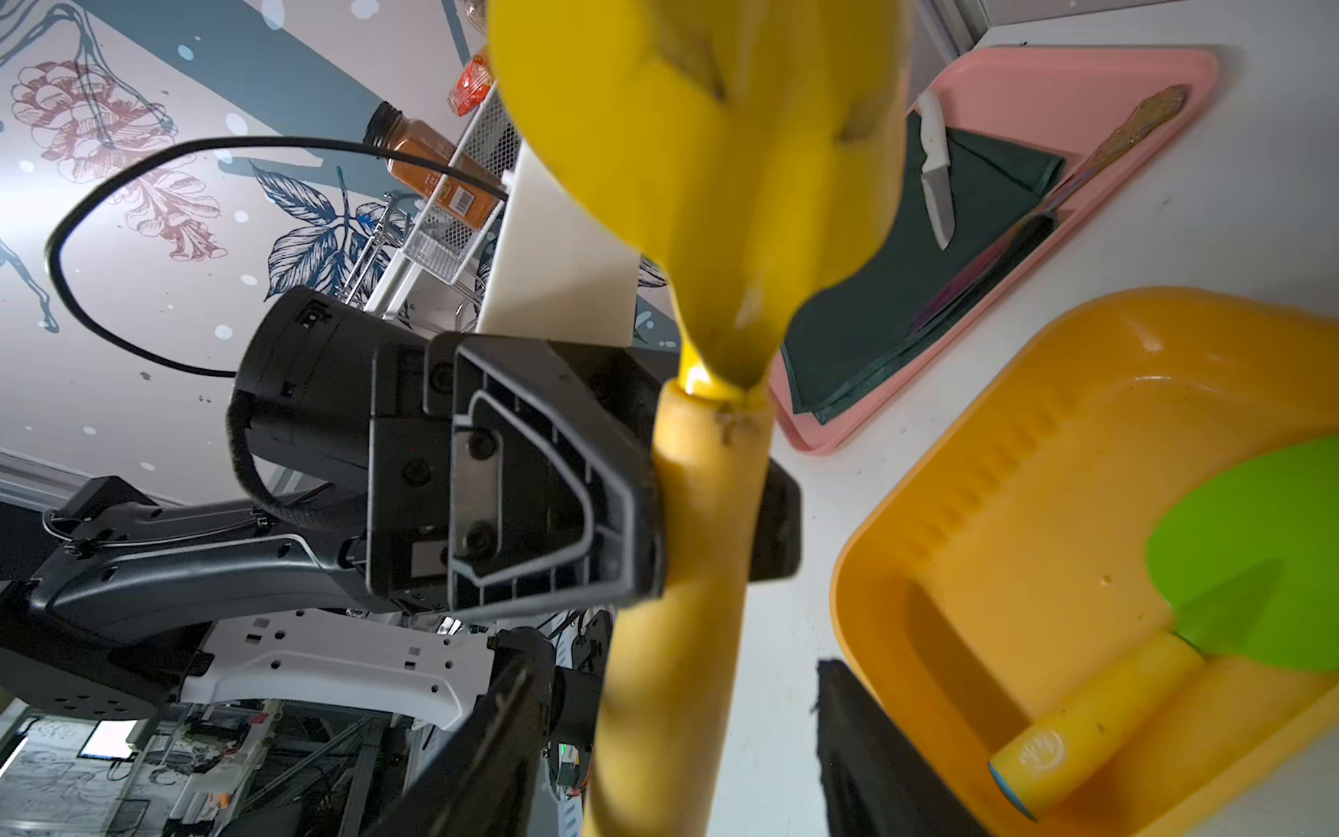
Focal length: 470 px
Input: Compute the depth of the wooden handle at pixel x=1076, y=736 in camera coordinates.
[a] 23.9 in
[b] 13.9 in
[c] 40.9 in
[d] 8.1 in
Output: d
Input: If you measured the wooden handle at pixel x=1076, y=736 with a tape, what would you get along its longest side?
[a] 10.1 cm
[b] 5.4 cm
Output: a
